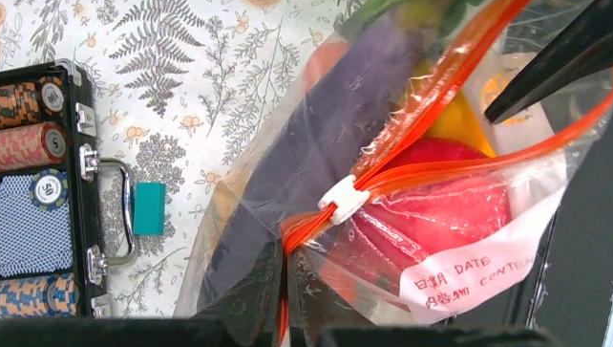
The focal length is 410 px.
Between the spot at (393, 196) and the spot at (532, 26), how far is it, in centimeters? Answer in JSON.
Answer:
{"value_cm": 7.6}
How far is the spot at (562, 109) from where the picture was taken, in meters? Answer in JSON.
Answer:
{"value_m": 0.150}
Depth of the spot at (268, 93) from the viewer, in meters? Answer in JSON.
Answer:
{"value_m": 0.401}
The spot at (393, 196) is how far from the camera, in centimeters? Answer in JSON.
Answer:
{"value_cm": 15.1}
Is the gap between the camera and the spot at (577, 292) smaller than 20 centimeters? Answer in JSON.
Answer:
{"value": false}
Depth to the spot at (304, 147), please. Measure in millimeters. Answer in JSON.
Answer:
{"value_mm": 158}
